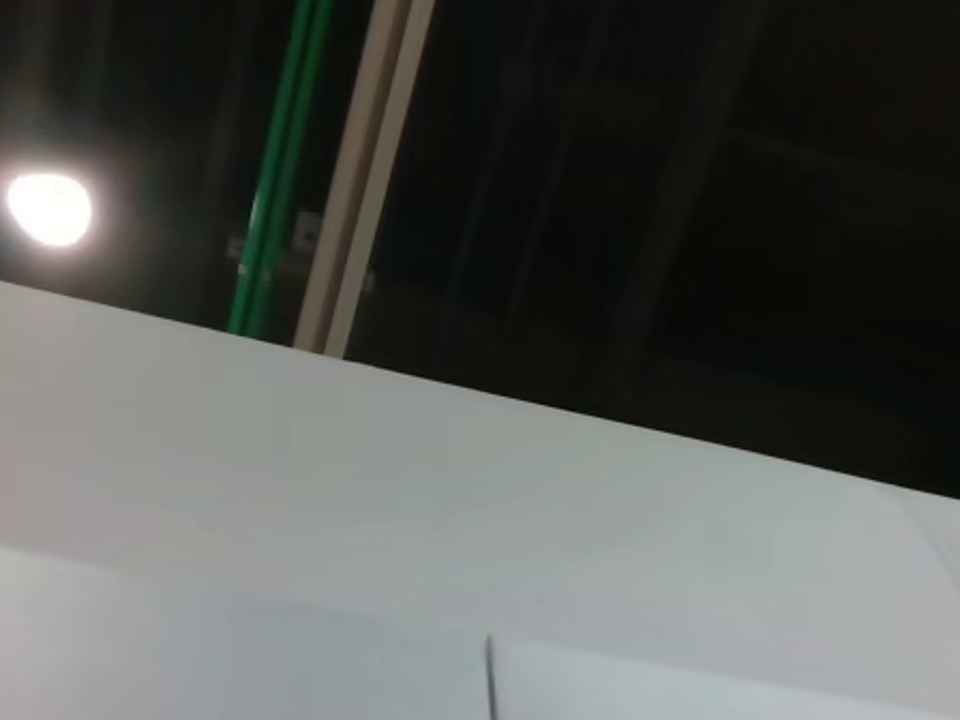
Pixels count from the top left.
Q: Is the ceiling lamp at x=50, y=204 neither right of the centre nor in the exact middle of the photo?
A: Yes.
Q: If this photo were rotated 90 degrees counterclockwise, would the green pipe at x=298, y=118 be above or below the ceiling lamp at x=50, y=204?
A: Above.
